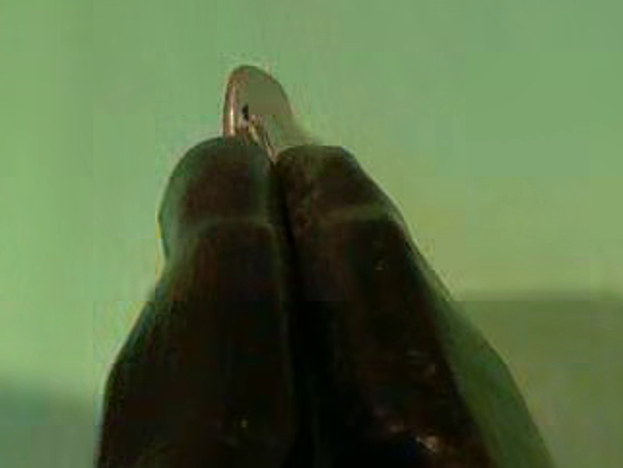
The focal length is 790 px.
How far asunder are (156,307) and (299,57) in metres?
0.165

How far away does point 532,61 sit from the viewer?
0.206 meters

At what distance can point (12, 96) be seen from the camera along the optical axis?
243 millimetres

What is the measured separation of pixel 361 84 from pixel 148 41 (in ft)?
0.244

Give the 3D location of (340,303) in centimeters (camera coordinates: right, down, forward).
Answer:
(0.2, 0.6, 6.6)

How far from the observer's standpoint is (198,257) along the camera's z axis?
6.9 cm

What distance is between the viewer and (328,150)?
3.49 inches

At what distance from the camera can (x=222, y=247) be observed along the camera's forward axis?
0.070m

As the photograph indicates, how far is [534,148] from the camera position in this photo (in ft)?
0.632

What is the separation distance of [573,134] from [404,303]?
0.141 m

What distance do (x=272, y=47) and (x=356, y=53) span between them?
25mm

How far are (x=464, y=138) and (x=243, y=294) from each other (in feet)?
0.466

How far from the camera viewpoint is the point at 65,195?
215 mm

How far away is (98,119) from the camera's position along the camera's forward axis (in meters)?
0.228

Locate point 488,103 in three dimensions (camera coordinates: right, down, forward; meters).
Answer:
(0.044, -0.033, 0.202)

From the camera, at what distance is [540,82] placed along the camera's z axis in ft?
0.665

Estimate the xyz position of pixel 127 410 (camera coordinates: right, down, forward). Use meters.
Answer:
(-0.015, 0.014, 0.063)
